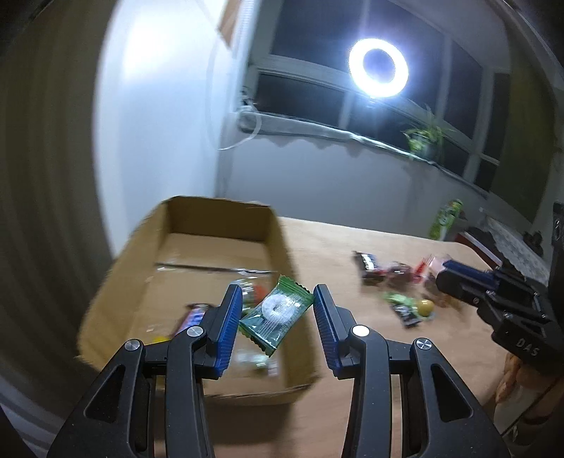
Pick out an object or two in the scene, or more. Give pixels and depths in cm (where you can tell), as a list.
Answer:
- yellow sweet (425, 307): 24.9 cm
- brown table (353, 254): 36.7 cm
- green candy packet (277, 314): 11.1 cm
- ring light (379, 72)
- open cardboard box (268, 226): 32.5 cm

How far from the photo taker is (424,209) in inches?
36.84

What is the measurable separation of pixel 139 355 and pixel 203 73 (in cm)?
46.3

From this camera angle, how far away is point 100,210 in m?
0.133

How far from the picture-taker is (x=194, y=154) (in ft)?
1.375

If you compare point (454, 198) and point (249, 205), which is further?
point (454, 198)

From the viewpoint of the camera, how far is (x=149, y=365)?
60mm

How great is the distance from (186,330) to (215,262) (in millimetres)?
208

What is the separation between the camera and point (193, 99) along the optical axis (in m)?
0.322

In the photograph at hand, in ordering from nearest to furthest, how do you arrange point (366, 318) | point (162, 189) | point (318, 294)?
point (318, 294) < point (366, 318) < point (162, 189)

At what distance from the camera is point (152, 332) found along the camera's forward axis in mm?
169

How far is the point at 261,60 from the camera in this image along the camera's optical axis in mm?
1108

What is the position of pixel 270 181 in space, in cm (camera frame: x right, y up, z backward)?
(-2.8, 20.4, -80.9)

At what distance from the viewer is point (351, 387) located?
6.33 inches

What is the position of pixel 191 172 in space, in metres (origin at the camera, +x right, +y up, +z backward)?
(-0.187, 0.138, -0.435)

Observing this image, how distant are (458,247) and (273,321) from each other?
68.7 cm

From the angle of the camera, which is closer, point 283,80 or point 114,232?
point 114,232

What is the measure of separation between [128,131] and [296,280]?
8.66 inches
